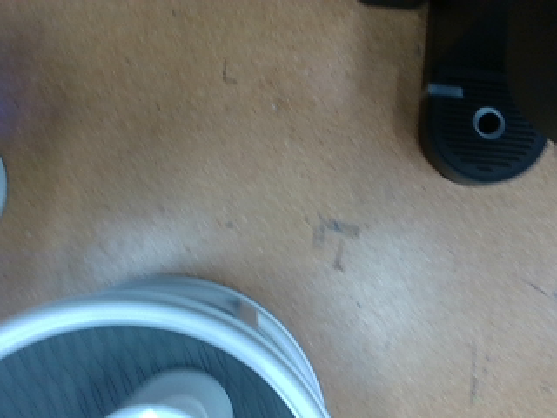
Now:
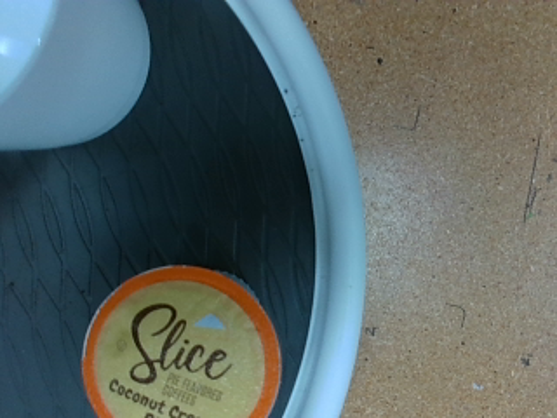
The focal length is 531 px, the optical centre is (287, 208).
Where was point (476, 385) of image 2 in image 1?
out of view
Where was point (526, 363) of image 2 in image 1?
out of view
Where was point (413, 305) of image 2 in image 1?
out of view
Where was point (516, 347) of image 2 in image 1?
out of view
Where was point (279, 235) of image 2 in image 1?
out of view
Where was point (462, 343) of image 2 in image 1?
out of view
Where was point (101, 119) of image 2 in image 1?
out of view
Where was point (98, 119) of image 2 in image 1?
out of view
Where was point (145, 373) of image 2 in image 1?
out of view
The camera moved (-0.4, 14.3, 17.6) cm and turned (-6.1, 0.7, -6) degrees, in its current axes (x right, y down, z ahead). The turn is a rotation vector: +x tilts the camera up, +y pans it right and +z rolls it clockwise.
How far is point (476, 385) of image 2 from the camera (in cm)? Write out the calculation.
Match in image 1: out of view, so can't triangulate
Depth by eye ≈ 36.6 cm
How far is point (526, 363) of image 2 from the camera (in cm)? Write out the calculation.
Match in image 1: out of view, so can't triangulate
Depth by eye ≈ 36.7 cm
